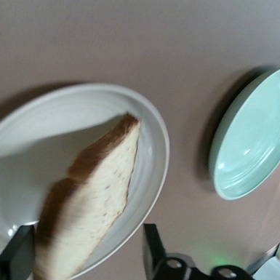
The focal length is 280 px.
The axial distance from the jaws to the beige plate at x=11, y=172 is 5.2 cm.
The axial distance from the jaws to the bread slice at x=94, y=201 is 0.8 cm.
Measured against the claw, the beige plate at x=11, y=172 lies left.
